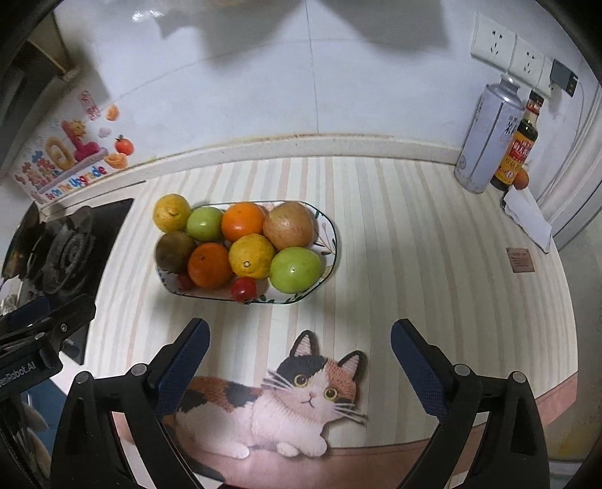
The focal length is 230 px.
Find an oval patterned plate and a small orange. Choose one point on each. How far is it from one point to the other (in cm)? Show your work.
Oval patterned plate: pixel (324, 243), depth ~ 31.6 cm
Small orange: pixel (210, 270), depth ~ 27.9 cm
Offset across the image ~ 15.2 cm
Depth offset = 31.6 - 27.9 = 3.7 cm
Total distance = sqrt(offset across the image**2 + depth offset**2) = sqrt(15.2**2 + 3.7**2) = 15.6 cm
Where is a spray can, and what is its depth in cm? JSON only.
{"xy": [485, 148], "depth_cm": 26.9}
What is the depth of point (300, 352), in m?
0.269
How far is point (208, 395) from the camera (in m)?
0.248
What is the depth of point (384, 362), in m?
0.250
